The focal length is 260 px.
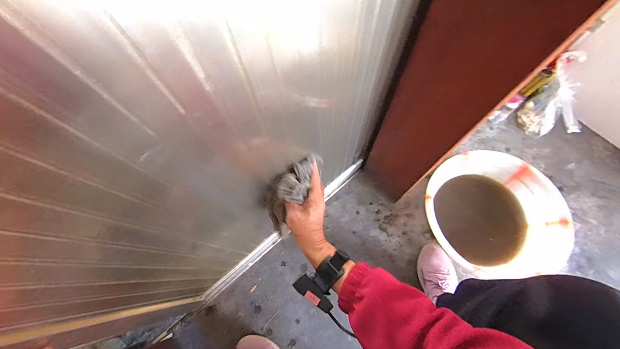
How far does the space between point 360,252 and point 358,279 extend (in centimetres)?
41.3

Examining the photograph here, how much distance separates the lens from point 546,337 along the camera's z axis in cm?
36.0

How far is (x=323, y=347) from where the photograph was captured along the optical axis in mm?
687

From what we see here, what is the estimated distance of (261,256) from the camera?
30.50 inches

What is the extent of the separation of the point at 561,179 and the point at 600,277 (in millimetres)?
285

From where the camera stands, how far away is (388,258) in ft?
2.51

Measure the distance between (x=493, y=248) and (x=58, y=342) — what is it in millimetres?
1123

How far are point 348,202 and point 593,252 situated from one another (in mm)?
698

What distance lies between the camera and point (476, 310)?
44.3 centimetres

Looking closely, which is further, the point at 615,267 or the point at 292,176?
the point at 615,267

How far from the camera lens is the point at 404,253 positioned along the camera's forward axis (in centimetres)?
76.3

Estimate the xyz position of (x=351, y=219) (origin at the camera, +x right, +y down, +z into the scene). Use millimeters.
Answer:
(127, 139, 810)

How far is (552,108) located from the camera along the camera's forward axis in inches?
32.84

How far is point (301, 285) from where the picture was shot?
0.42m

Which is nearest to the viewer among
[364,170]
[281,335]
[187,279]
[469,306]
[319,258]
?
[319,258]

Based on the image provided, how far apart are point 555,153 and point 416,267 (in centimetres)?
59.2

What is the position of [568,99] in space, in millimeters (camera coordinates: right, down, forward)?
(766, -221, 782)

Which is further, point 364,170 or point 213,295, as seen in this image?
point 364,170

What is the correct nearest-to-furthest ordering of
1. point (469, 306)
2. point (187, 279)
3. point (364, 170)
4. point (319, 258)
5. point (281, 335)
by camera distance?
point (319, 258) < point (469, 306) < point (187, 279) < point (281, 335) < point (364, 170)

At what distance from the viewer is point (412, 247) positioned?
768 mm

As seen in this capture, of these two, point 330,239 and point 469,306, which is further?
point 330,239

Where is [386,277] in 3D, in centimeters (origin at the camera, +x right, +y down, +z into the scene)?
(11.3, 15.2, 39.0)
